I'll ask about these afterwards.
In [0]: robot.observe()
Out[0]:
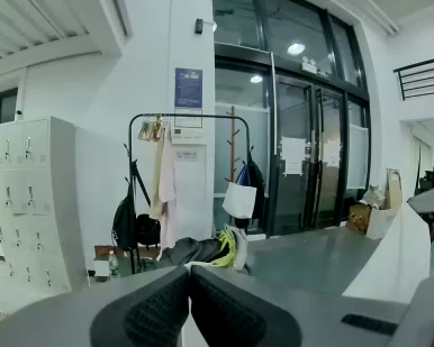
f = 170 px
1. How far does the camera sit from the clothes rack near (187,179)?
About 1.87 m.
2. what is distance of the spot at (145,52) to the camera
Its depth is about 1.60 m.
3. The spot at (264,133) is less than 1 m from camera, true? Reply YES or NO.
NO
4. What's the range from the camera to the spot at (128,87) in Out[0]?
Estimated at 1.59 m.
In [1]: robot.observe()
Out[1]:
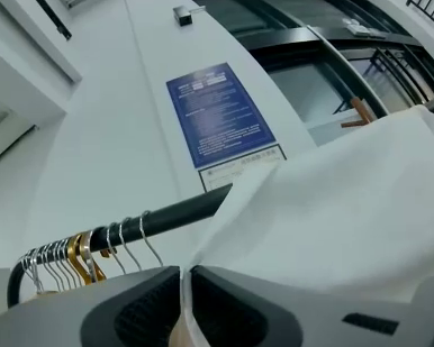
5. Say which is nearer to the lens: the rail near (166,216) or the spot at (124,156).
The rail near (166,216) is in front.
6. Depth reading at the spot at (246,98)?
Around 0.67 m.
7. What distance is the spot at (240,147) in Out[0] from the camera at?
I'd estimate 2.39 m.
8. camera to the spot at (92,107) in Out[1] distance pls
Close to 0.72 m.
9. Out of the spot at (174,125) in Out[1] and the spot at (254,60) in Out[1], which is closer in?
It's the spot at (174,125) in Out[1].
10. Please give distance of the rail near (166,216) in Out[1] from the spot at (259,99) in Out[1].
~0.65 m
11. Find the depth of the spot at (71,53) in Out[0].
I'd say 1.31 m.
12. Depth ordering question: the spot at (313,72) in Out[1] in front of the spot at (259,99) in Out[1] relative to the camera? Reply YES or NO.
NO
